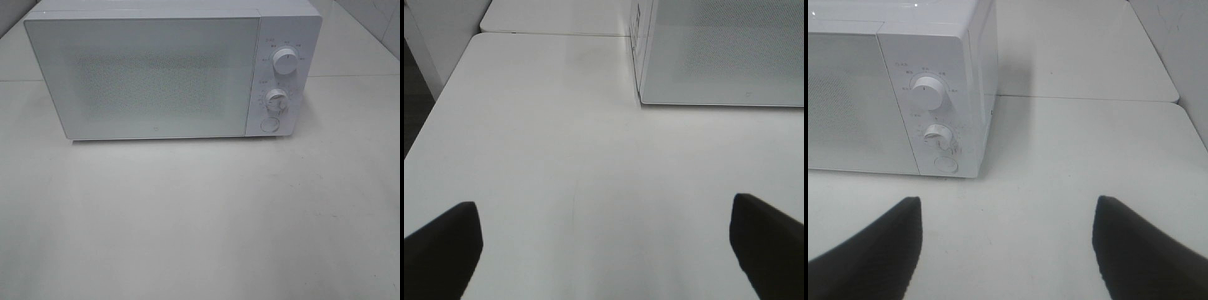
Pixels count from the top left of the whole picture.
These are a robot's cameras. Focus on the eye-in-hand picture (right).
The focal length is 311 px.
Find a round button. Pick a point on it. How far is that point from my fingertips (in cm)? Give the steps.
Where the fingertips would meet: pixel (1008, 218), depth ≈ 12.0 cm
Round button: pixel (946, 165), depth ≈ 47.2 cm
Ahead = object depth − fingertip depth = 47.2 − 12.0 = 35.2 cm
Right of the fingertips ≈ -9.3 cm
Down from the fingertips ≈ 1.1 cm
Total distance = √(ahead² + right² + down²) = √(35.2² + (-9.3)² + 1.1²) = 36.4 cm
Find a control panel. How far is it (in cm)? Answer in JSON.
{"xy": [948, 66], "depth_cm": 35.4}
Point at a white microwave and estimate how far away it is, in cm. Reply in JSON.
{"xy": [896, 69], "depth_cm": 36.3}
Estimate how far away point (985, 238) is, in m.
0.431
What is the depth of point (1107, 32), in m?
0.887
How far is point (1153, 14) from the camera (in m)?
0.842
